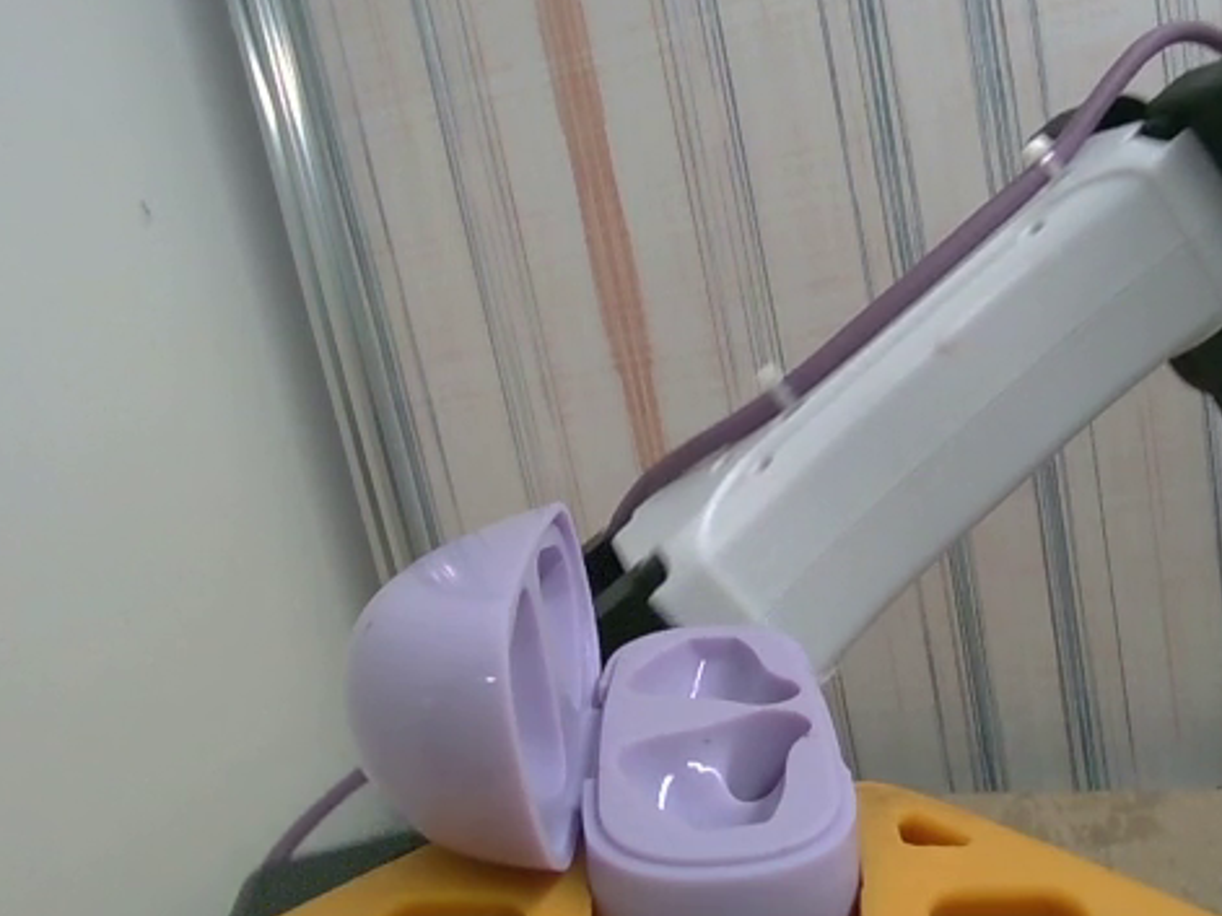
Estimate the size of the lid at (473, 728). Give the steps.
Actual span ~ 2.5 cm
Edges: (473, 533), (473, 855)
Apparent span = 855 - 533 = 322 px
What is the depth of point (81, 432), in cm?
70.4
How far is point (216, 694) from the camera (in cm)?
78.8
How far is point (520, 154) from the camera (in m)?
0.80
